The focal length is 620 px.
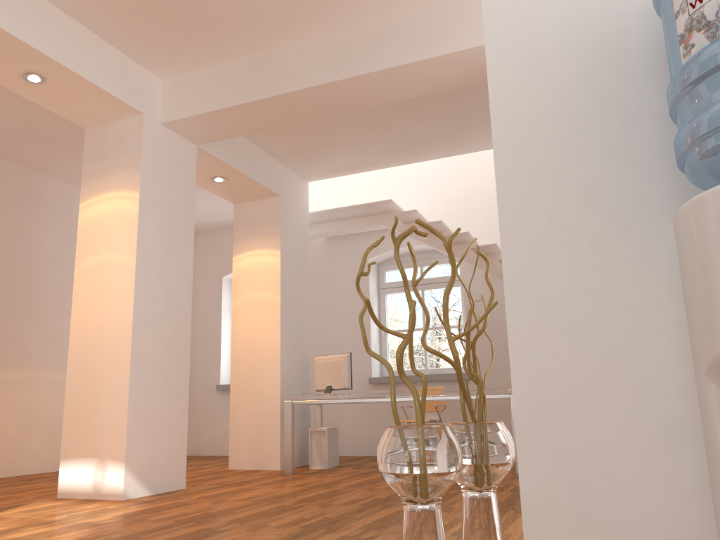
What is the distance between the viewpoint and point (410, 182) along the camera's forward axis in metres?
8.62

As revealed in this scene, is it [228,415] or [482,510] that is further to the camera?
[228,415]

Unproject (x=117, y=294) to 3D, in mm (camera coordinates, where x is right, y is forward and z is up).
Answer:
(-1881, 4827, -188)

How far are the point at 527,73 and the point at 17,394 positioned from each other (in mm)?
6858

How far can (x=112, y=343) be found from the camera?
4751 mm

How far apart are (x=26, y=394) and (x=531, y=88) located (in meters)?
6.91

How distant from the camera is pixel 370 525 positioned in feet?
10.5

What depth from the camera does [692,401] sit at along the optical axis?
1.23 m

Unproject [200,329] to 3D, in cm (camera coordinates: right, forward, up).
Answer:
(-243, 951, -91)

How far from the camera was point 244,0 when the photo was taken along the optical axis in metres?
4.35

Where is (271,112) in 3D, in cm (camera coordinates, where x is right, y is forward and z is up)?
(-73, 513, 129)

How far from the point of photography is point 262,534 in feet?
10.0

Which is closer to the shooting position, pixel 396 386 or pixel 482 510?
pixel 482 510

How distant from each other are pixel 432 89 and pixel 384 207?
2.91 meters

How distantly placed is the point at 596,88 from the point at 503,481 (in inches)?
164

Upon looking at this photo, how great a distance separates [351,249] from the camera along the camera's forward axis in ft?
28.8

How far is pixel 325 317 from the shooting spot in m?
8.73

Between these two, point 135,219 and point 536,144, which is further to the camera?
point 135,219

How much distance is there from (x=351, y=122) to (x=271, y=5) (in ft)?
6.37

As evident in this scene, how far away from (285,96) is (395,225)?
3.55m

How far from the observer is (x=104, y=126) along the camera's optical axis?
524 cm

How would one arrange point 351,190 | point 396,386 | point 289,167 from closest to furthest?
point 289,167, point 396,386, point 351,190

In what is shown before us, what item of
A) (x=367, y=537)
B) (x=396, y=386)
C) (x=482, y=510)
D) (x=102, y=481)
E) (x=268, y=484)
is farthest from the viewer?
(x=396, y=386)
